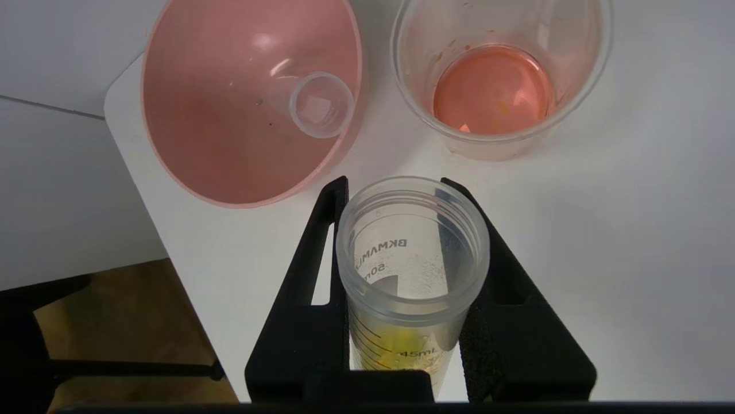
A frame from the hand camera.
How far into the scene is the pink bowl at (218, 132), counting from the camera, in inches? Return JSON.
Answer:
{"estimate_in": 10.6}
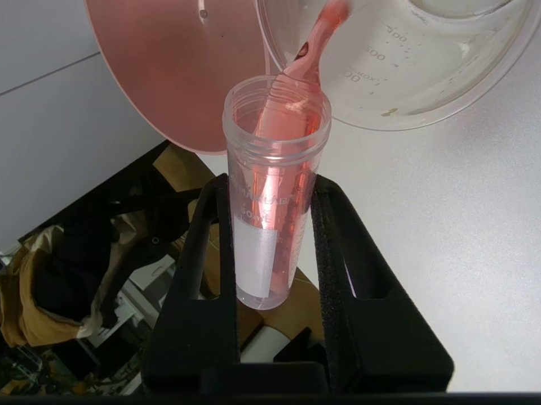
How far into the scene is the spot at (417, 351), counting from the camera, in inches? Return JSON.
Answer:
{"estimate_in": 2.7}
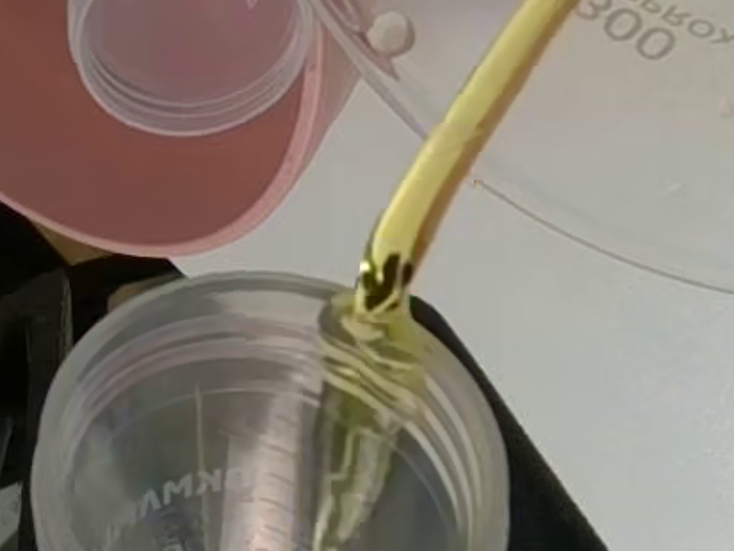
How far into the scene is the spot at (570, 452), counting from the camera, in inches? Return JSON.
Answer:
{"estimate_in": 12.6}
